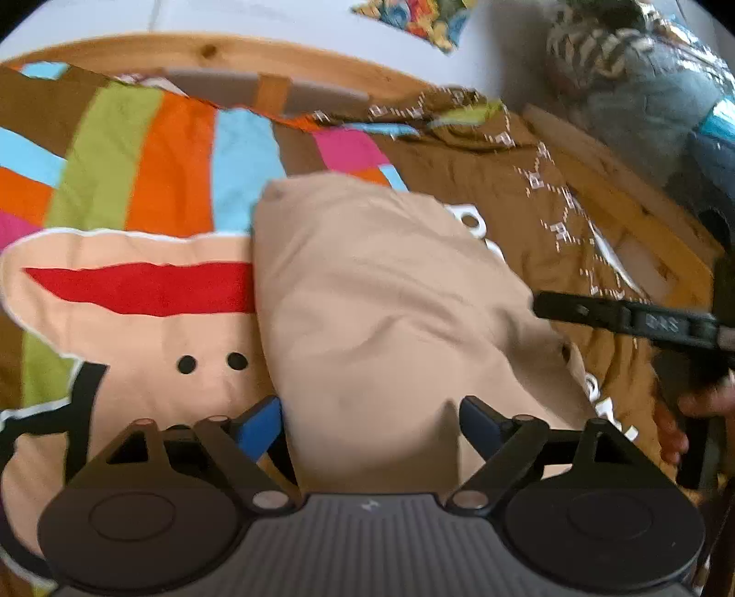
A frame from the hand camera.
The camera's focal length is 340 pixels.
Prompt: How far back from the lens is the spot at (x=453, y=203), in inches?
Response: 17.3 in, roughly.

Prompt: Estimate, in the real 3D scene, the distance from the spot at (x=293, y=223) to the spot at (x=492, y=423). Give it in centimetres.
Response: Straight line: 17.6 cm.

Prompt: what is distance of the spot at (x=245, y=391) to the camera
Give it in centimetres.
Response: It's 19.7 cm away.

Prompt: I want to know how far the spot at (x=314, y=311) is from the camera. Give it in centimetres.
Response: Its depth is about 17.1 cm.

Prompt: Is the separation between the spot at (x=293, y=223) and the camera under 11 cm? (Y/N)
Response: N

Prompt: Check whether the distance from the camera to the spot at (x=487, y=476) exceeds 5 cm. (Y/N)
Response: Y

